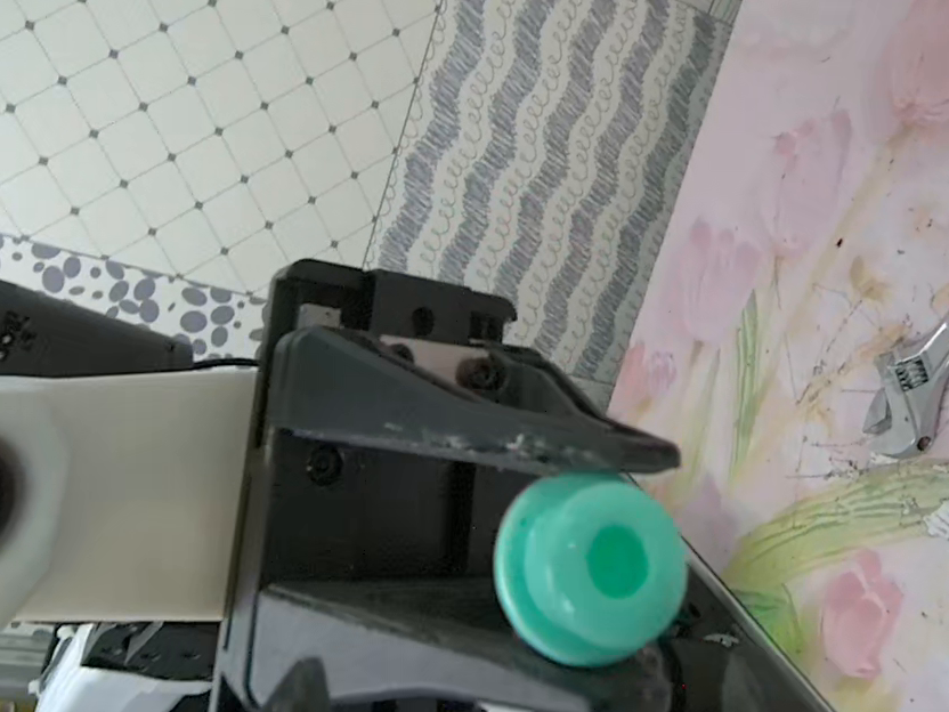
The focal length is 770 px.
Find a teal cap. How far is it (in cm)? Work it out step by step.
Position in the image: (591, 549)
Edge pixels: (495, 569), (686, 569)
Apparent span = 686 - 495 = 191 px
Actual span ≈ 2.5 cm
Distance = focal length * actual span / apparent span = 770 * 2.5 / 191 = 10.1 cm
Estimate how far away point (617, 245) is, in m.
0.757
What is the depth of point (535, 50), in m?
0.684
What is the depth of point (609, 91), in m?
0.718
